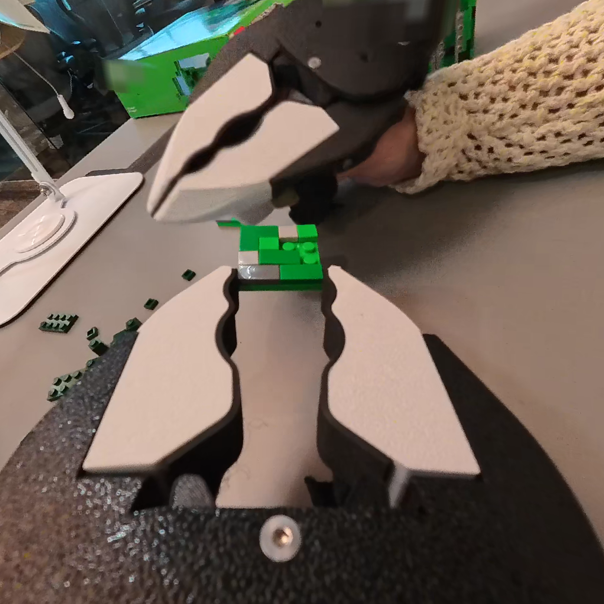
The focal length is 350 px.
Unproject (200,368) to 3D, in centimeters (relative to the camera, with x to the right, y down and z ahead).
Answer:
(-2.4, 1.6, 8.1)

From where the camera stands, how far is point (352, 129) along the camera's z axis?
15.6cm

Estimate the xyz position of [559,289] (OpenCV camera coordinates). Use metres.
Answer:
(0.118, -0.006, 0.173)

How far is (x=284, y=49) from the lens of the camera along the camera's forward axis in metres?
0.16

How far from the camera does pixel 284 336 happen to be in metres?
0.20

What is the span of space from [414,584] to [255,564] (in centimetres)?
2.1

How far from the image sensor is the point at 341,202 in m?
0.26

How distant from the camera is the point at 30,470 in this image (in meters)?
0.06

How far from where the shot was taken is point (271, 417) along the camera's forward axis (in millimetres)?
171

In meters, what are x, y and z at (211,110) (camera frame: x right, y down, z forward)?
(-0.043, -0.090, 0.160)

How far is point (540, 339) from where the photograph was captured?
0.16 m

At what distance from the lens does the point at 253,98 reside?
6.33 inches

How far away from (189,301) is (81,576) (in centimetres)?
7.0

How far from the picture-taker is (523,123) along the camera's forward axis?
205 mm

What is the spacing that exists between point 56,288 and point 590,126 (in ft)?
1.31
